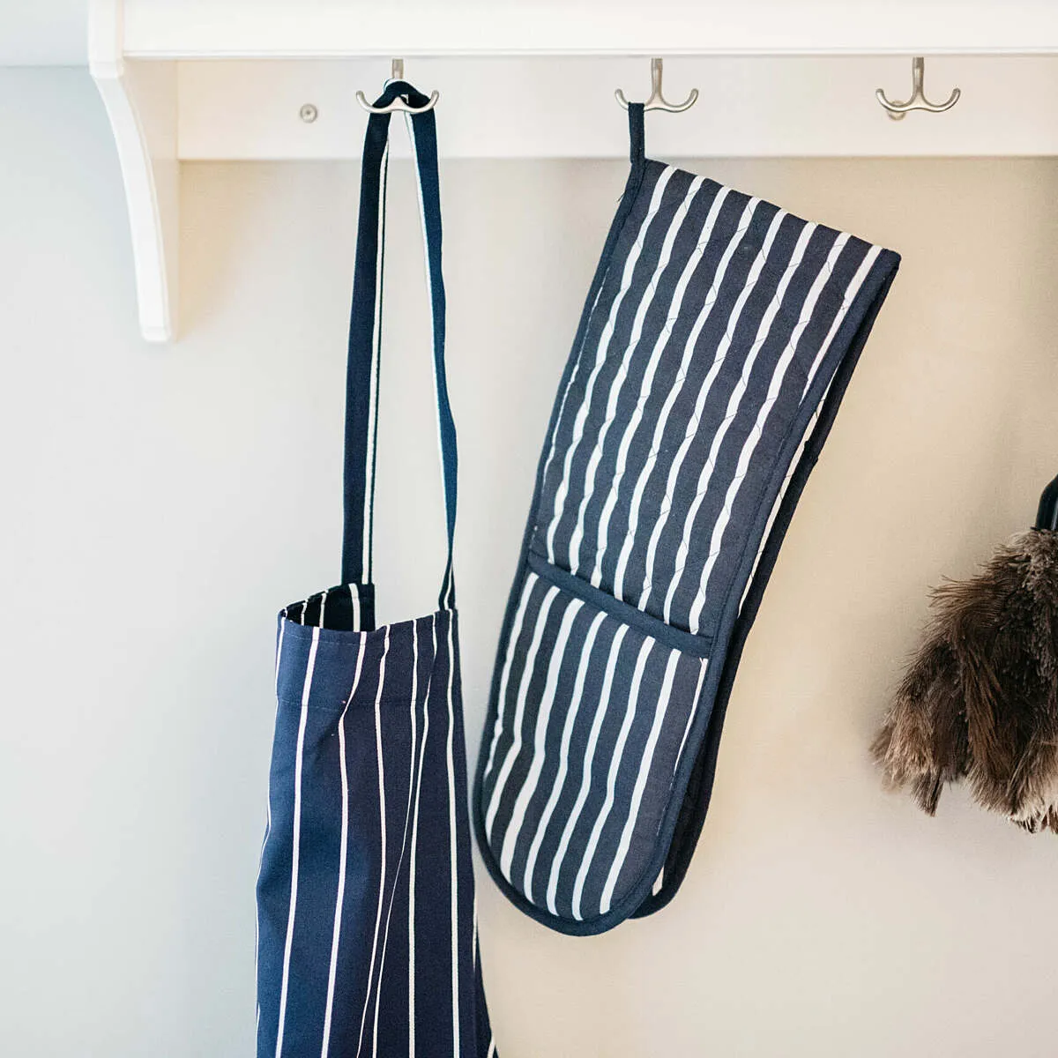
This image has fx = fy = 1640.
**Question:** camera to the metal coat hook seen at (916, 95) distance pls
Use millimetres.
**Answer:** 973 millimetres

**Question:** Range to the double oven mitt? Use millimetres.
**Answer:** 978 millimetres

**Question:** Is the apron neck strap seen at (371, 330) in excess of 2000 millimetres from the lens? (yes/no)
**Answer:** no

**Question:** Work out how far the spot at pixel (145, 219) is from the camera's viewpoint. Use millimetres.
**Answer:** 1005 millimetres

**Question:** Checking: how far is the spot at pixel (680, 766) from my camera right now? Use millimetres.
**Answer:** 973 millimetres

